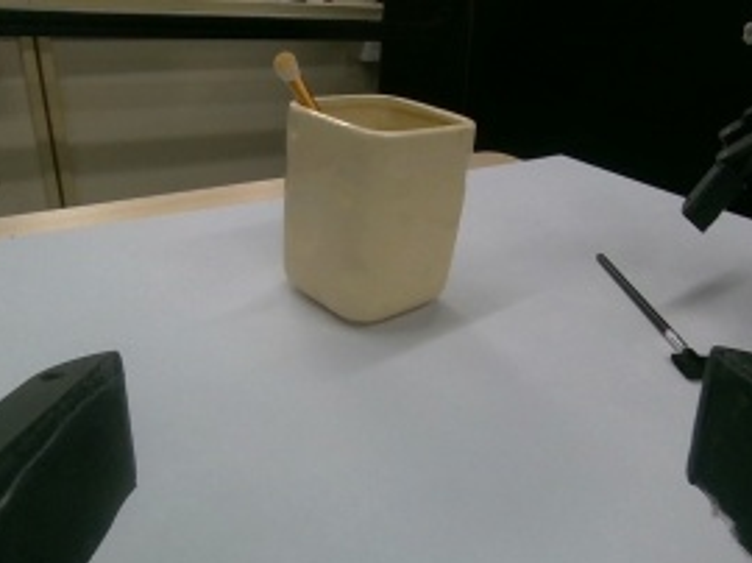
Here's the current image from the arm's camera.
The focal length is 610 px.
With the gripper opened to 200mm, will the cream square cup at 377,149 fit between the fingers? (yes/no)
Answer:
Yes.
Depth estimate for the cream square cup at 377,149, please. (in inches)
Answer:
11.3in.
